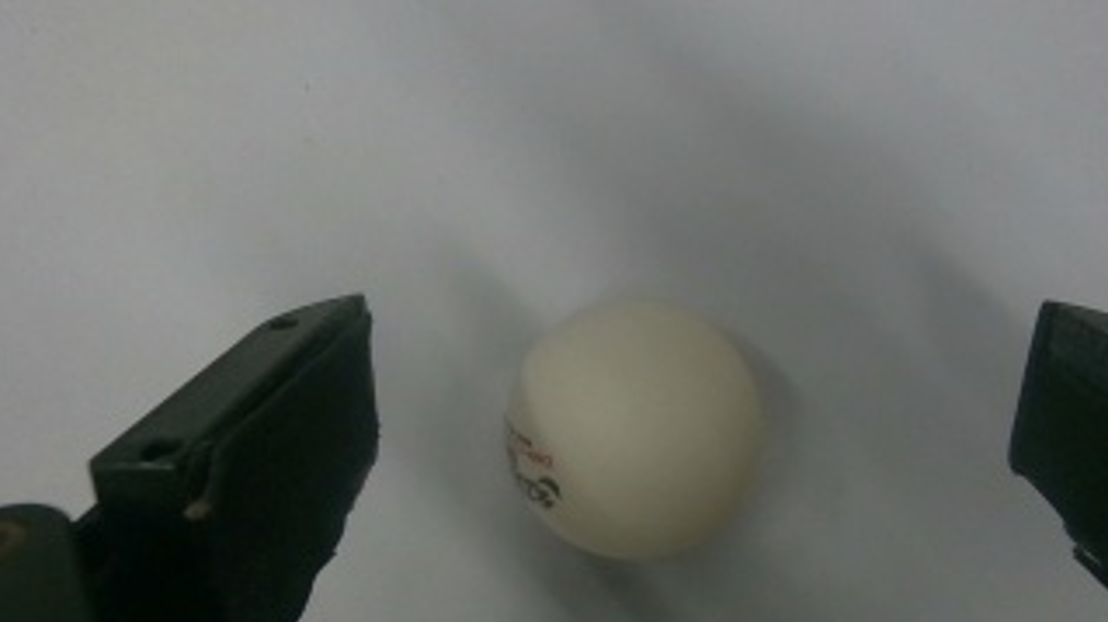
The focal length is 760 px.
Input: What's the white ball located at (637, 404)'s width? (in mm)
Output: about 37 millimetres
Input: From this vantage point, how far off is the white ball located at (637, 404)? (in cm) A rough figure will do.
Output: about 10 centimetres
